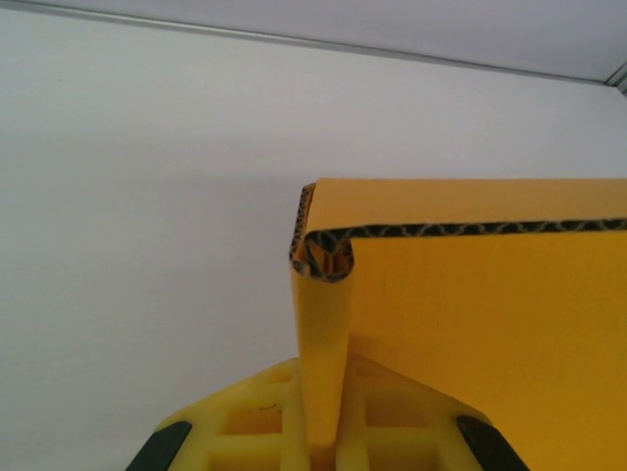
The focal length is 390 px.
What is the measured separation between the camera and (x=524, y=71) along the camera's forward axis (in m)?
0.59

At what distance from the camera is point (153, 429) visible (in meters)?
0.19

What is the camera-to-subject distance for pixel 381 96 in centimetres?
41.9

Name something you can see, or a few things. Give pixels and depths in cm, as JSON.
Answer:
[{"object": "paper box", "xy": [323, 335], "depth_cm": 5.5}]

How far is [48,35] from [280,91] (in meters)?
0.20

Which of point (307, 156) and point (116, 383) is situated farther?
point (307, 156)

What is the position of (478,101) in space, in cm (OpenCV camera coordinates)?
(20.8, -16.6, 47.4)

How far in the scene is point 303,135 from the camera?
348 millimetres

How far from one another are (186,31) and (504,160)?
36.2 cm

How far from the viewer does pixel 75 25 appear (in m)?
0.35

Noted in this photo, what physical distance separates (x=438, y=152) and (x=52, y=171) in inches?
13.20

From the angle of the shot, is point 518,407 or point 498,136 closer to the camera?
point 518,407

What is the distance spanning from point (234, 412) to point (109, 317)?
0.583 feet

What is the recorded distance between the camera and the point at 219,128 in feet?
1.06

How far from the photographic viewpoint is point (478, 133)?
17.05 inches

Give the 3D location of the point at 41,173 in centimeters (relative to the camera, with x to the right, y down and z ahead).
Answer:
(-18.0, -4.2, 25.4)

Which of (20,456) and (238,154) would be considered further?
(238,154)

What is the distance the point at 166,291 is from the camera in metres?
0.23
